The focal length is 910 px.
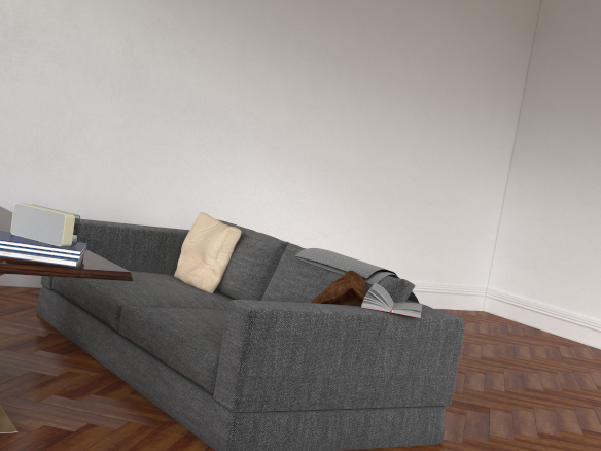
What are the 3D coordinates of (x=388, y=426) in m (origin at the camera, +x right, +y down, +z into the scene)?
(0.42, 0.95, 4.27)

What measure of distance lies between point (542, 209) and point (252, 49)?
3344 mm

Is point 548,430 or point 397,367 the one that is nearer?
point 397,367

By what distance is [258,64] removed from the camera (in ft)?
25.0

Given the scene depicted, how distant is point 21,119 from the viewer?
6.66m

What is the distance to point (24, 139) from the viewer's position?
22.0 feet

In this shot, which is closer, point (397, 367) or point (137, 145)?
point (397, 367)

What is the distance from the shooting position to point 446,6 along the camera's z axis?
28.1ft

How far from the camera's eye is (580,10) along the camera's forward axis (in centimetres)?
878

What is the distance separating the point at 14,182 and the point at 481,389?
11.9 feet

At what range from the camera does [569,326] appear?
27.8 feet

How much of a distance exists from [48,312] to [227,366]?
2300mm

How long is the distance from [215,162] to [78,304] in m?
2.45

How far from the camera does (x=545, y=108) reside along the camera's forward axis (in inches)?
355

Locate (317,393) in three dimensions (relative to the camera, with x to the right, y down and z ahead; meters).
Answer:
(0.08, 0.75, 4.01)

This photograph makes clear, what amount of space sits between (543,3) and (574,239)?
2.45 m

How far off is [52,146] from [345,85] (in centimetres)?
264

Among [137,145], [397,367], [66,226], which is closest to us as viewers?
[66,226]

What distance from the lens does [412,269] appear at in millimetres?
8861

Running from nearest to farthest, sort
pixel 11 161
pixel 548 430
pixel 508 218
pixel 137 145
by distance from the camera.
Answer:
pixel 548 430, pixel 11 161, pixel 137 145, pixel 508 218

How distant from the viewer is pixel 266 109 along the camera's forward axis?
772 cm

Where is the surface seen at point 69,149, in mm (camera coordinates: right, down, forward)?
(-1708, -556, 6883)

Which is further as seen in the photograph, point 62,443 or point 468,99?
point 468,99
